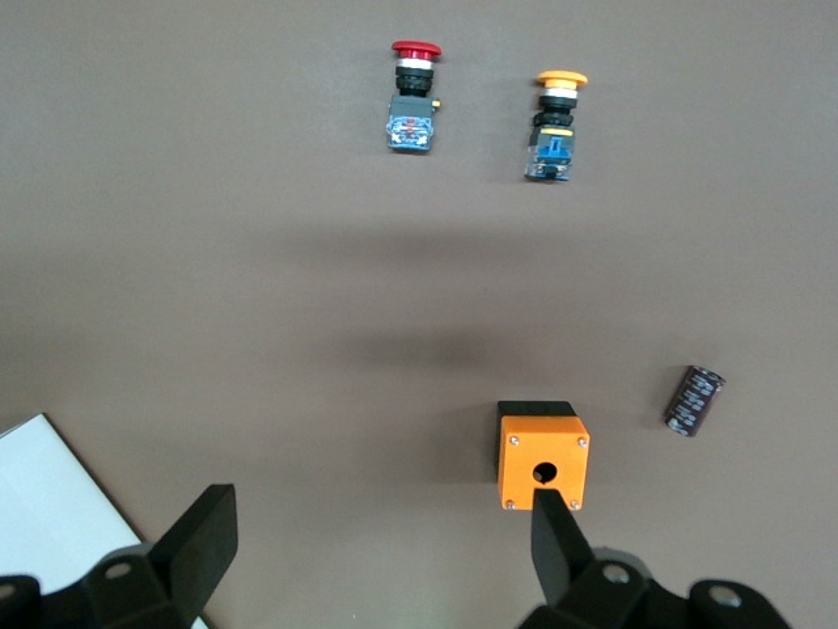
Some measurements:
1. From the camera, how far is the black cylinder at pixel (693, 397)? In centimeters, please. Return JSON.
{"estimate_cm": 46.4}
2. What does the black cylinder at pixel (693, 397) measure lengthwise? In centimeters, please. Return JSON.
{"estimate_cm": 6.6}
